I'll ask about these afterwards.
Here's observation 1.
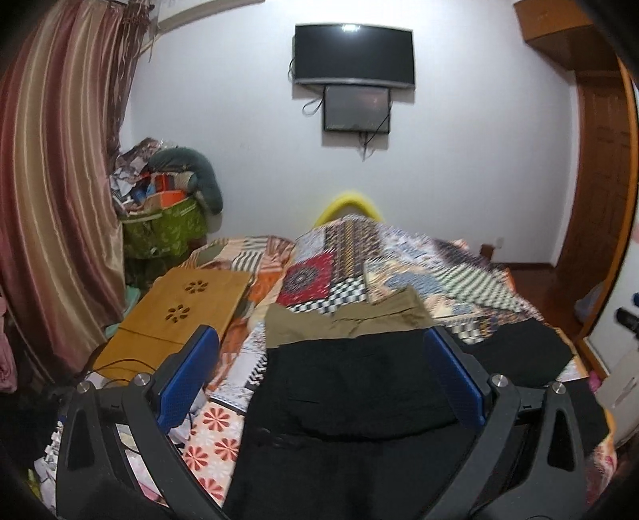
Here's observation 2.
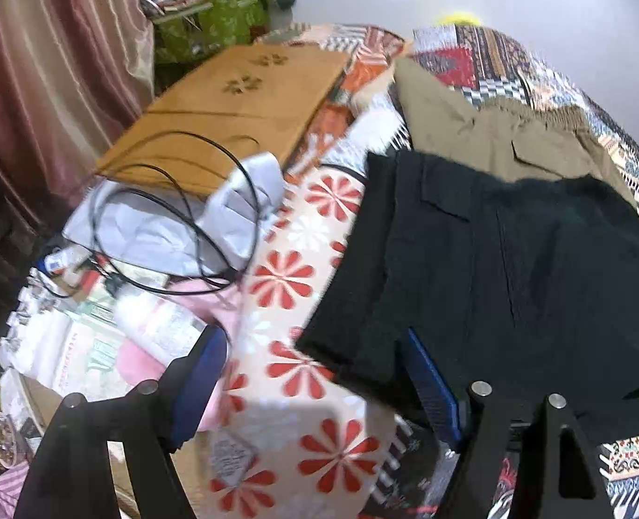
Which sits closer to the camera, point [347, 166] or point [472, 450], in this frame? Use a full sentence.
Of point [472, 450] and point [347, 166], the one nearer the lens is point [472, 450].
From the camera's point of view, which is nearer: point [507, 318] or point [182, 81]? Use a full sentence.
Looking at point [507, 318] and point [182, 81], what sits nearer the lens is point [507, 318].
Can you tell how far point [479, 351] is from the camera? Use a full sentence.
Measured from the camera, point [479, 351] is 131 mm away.
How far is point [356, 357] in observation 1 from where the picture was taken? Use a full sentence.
Point [356, 357] in observation 1 appears at a camera distance of 358 mm.
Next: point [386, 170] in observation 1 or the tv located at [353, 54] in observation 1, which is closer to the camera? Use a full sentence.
Comparing point [386, 170] in observation 1 with the tv located at [353, 54] in observation 1, the nearer to the camera is the tv located at [353, 54] in observation 1.
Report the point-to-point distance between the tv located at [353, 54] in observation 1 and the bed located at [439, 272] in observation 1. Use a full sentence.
The direct distance between the tv located at [353, 54] in observation 1 and the bed located at [439, 272] in observation 1 works out to 1301 mm.
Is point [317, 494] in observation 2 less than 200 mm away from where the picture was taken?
Yep
